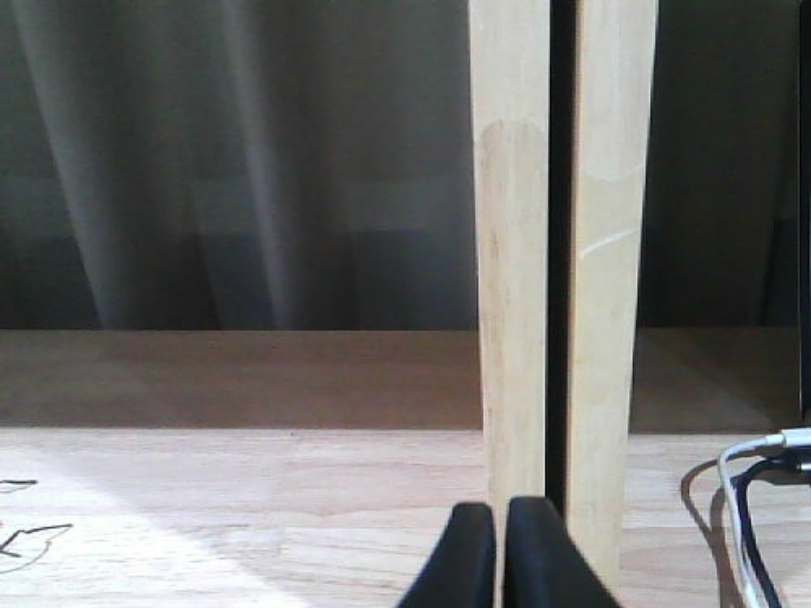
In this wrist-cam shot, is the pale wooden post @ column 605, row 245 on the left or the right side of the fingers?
right
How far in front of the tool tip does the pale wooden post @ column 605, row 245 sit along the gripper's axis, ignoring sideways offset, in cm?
10.1
